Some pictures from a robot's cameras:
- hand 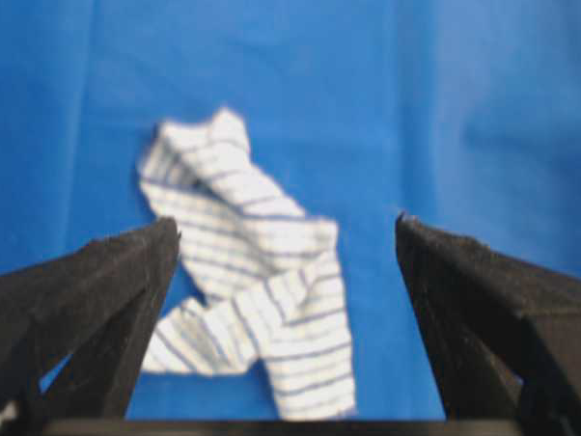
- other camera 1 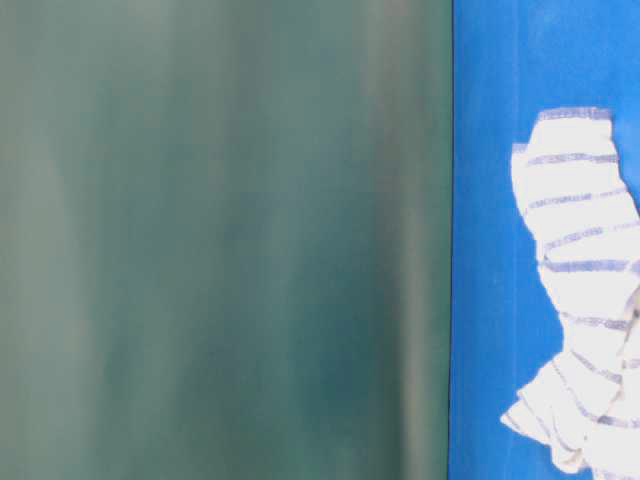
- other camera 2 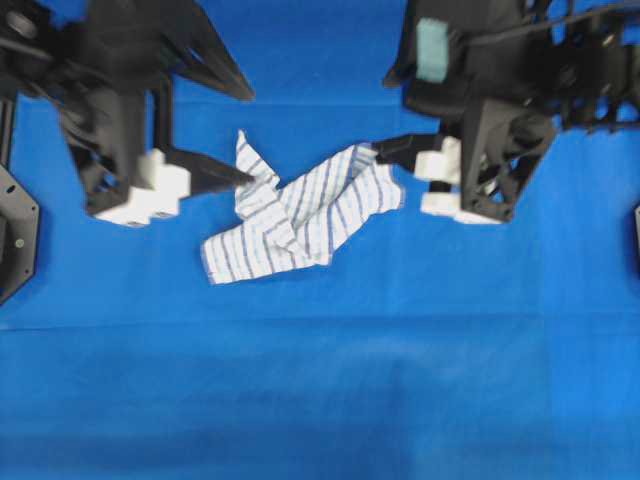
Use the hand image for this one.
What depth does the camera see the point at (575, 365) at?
roughly 88 millimetres
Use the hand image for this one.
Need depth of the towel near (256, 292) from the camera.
roughly 483 millimetres
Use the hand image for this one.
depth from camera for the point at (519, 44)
roughly 584 millimetres
